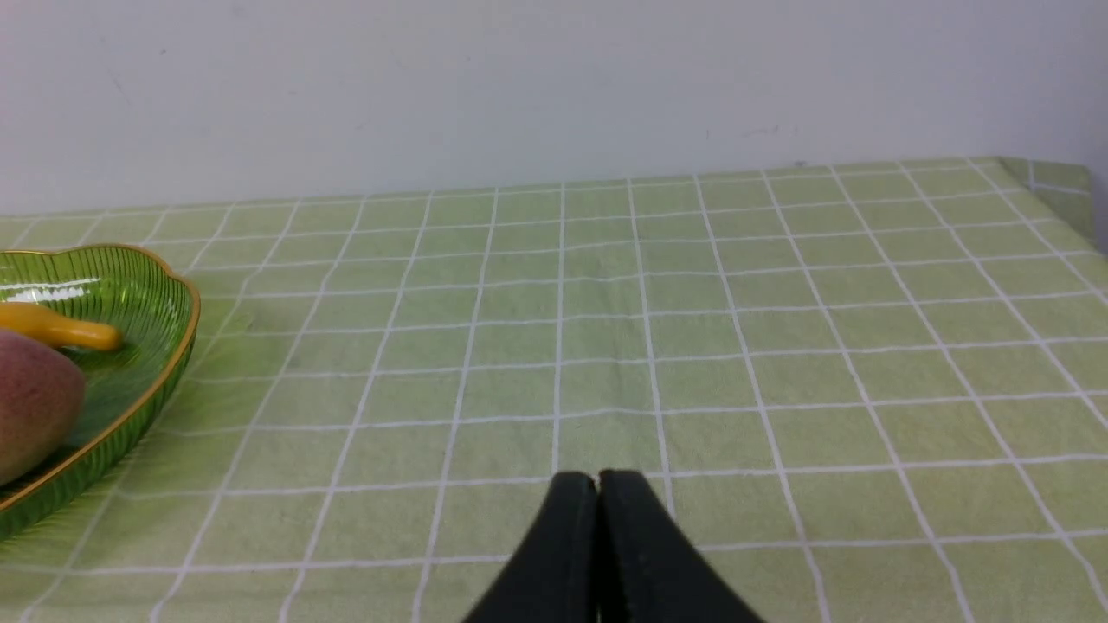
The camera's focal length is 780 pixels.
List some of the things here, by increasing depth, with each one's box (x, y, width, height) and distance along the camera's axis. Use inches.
reddish round fruit: [0, 330, 86, 155], 12.9 in
orange plastic object: [0, 302, 123, 48], 16.0 in
green bowl: [0, 245, 200, 294], 17.2 in

